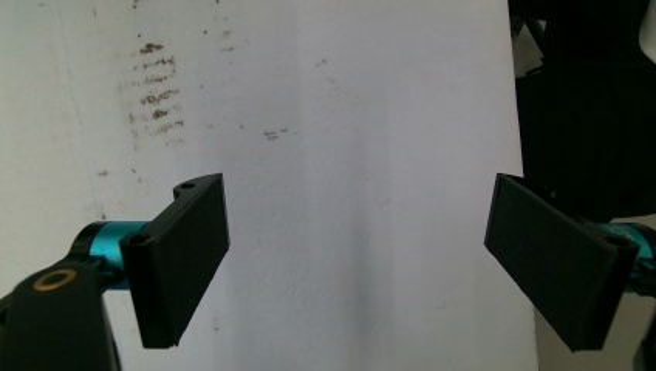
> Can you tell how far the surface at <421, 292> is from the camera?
0.228 metres
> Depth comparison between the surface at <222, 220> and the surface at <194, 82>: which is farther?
the surface at <194, 82>
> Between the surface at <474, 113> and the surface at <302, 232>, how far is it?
0.138 metres
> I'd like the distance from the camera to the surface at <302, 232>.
0.232 metres
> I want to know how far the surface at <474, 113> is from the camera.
0.215 metres
